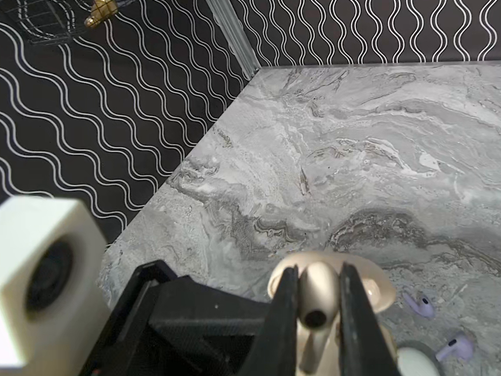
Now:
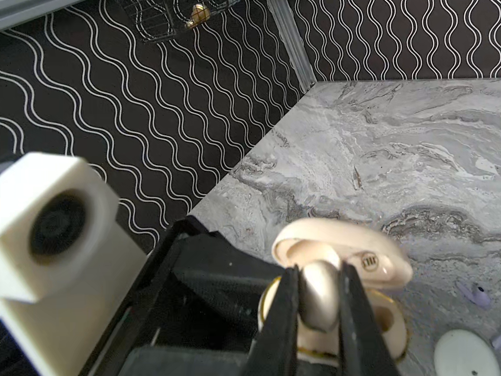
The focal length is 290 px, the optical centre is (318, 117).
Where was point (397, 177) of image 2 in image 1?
[344, 178]
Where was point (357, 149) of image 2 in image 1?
[303, 147]
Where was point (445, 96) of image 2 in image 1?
[390, 84]
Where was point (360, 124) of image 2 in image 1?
[307, 117]
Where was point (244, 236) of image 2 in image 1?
[185, 258]
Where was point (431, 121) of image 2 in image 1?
[377, 113]
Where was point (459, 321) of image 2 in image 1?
[405, 334]
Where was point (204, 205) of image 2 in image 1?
[139, 223]
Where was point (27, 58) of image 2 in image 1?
out of view
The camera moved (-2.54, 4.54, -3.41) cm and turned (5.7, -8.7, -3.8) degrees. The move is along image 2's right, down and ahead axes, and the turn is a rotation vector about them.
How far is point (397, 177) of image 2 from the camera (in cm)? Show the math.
Match in image 1: (344, 178)
Lens distortion: small
With the camera's turn undone = (344, 178) rotated by (-5.7, 8.7, 3.8) degrees = (385, 214)
Shift in y = 214 - 177 = 37 px
Pixels from centre = 214 - 117 = 97 px
Depth = (focal length * move down - pixels from centre * move ahead) / shift = (290 * 4.54 - 97 * (-3.41)) / 37 = (1316.6 - (-330.77)) / 37 = 1647.37 / 37 = 44.5 cm
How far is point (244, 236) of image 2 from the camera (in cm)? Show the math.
Match in image 1: (185, 258)
Lens distortion: small, but non-square pixels can throw off triangulation
Depth ≈ 45.8 cm
